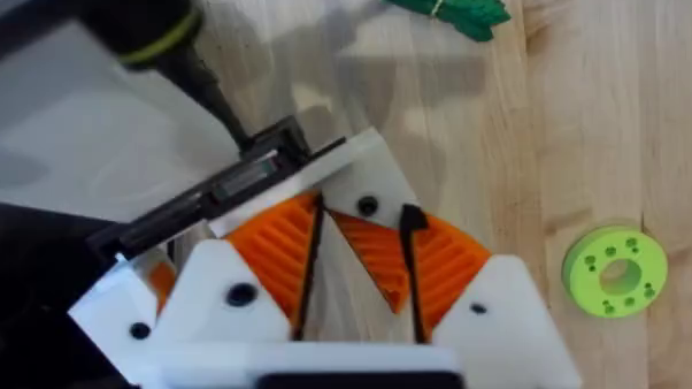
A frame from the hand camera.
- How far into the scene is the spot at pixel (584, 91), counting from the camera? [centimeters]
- 35.3 centimeters.
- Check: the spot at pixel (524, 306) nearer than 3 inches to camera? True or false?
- False.
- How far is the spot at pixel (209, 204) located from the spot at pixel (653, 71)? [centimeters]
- 37.3 centimeters.
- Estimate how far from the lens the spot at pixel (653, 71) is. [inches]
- 13.7 inches.
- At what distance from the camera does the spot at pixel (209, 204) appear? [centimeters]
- 18.4 centimeters.
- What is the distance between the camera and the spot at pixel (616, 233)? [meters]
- 0.368 meters.
